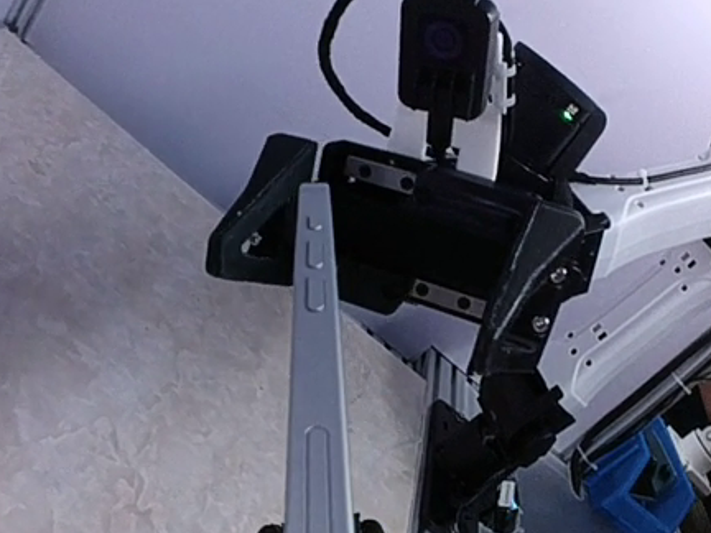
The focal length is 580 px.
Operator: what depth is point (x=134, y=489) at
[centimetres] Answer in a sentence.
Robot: In this image, the depth of point (x=134, y=489) is roughly 32.7 centimetres.
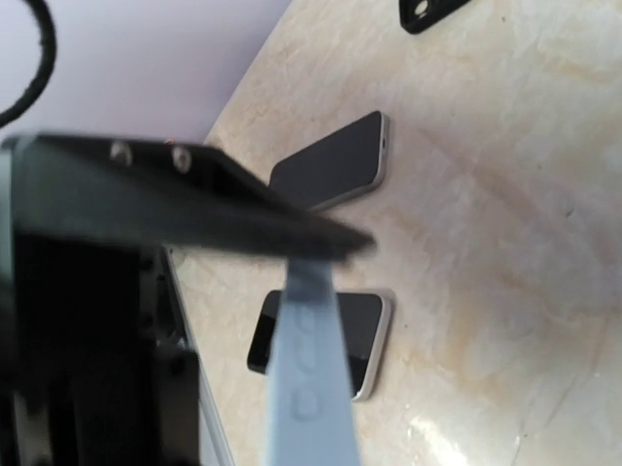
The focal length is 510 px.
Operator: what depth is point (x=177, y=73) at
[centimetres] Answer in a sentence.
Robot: In this image, the depth of point (x=177, y=73) is roughly 69.9 centimetres.
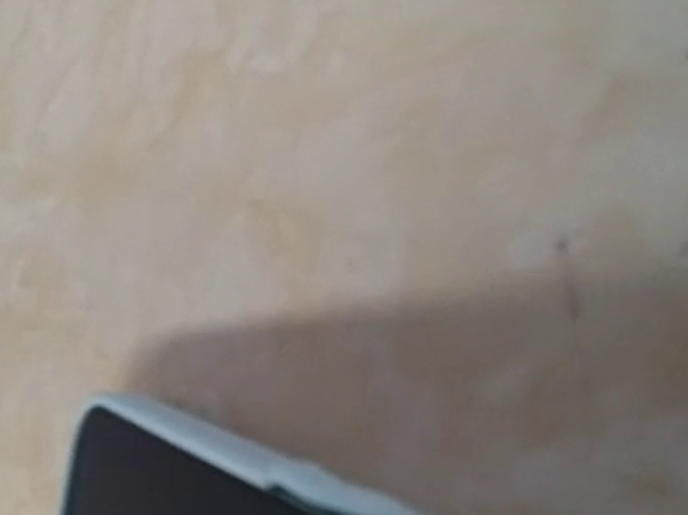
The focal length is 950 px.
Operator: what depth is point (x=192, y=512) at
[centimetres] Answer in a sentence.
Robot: In this image, the depth of point (x=192, y=512) is roughly 15.3 centimetres.
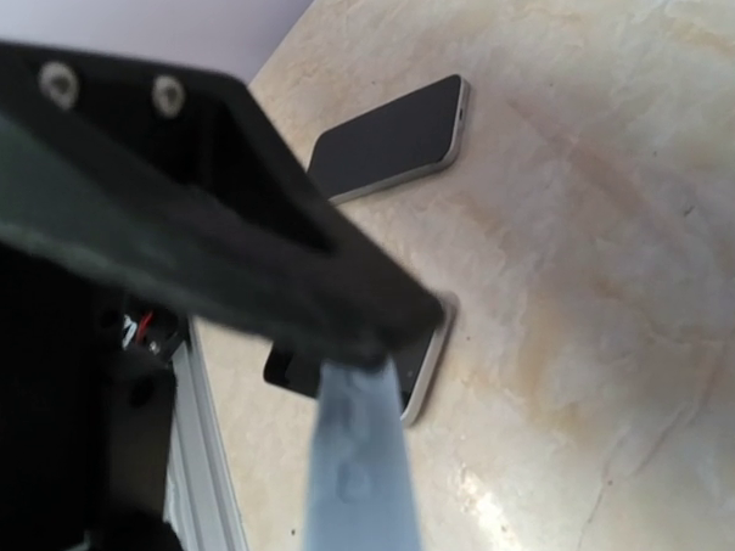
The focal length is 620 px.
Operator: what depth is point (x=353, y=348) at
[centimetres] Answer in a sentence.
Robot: In this image, the depth of point (x=353, y=348) is roughly 6.3 centimetres.
